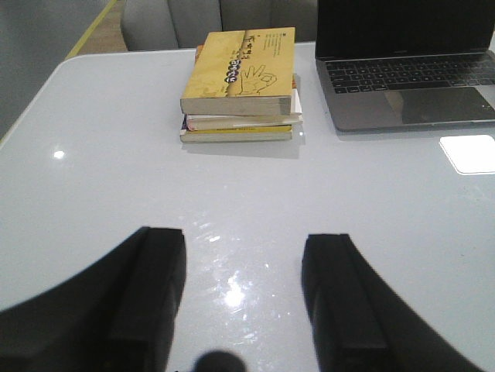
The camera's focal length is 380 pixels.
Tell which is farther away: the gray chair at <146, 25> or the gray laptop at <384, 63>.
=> The gray chair, it's more distant.
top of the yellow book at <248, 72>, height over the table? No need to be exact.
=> Its top is 7 centimeters up.
